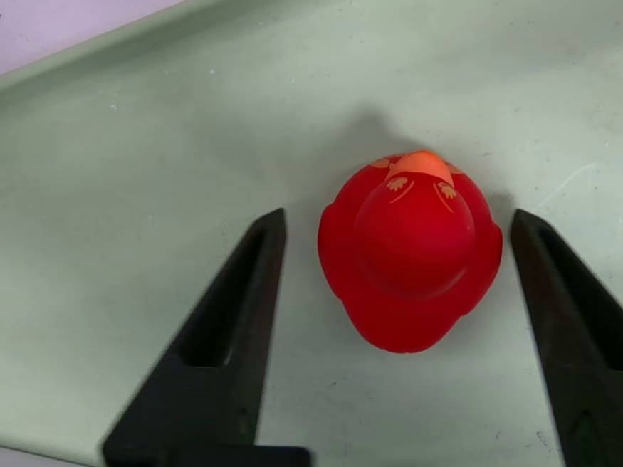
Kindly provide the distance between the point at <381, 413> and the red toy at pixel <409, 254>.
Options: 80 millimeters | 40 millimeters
80 millimeters

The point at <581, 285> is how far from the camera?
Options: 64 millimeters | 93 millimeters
93 millimeters

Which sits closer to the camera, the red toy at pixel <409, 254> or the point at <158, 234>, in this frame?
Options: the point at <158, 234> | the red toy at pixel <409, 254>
the red toy at pixel <409, 254>

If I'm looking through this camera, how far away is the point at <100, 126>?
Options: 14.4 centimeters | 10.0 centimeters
14.4 centimeters

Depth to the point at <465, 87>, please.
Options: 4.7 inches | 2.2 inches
4.7 inches

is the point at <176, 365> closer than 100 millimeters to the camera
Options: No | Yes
Yes

